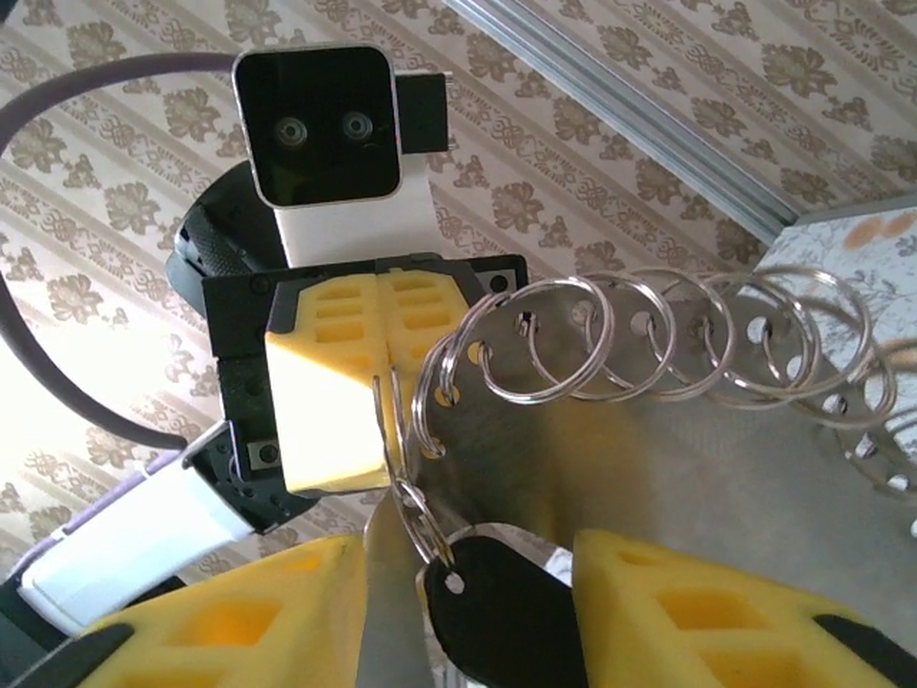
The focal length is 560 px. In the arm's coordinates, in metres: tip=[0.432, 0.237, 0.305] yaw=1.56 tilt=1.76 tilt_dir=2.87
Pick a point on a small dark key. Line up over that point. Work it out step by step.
Small dark key: at (507, 629)
Where the gripper would land: (510, 585)
Offset right in the image ≈ -0.007 m
Offset up in the image ≈ 0.000 m
Image right, in the arm's axes = (cos(yaw), sin(yaw)) = (cos(1.56), sin(1.56)) = (0.011, 1.000)
Image up, in the arm's axes = (-sin(yaw), cos(yaw)) = (-1.000, 0.011)
Move = offset right · image right + offset up · image up = -0.007 · (0.011, 1.000) + 0.000 · (-1.000, 0.011) = (0.000, -0.007) m
New position = tip + move = (0.432, 0.237) + (0.000, -0.007) = (0.432, 0.230) m
Length of the move = √(0.000² + (-0.007)²) = 0.007 m
Lined up before the move (within 0.02 m)? 0.007 < 0.02, so yes
